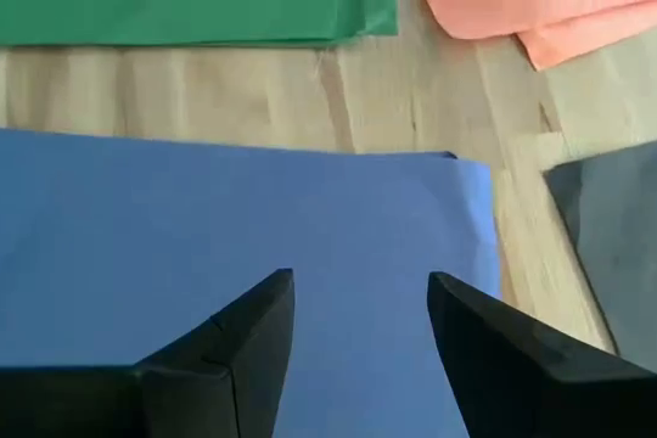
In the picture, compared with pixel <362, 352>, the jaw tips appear higher.
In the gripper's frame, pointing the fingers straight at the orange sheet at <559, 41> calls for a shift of 13.9 centimetres right and 7.5 centimetres up.
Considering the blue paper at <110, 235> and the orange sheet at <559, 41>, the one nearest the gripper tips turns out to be the blue paper.
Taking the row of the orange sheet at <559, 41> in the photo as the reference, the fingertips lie below it.
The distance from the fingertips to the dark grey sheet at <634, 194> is 21.7 centimetres.
